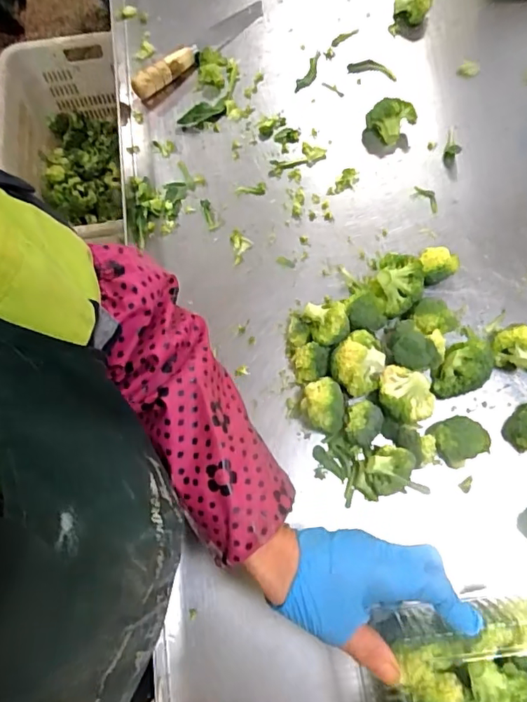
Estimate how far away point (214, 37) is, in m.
0.64
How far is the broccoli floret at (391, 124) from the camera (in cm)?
61.1
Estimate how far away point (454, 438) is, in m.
0.48
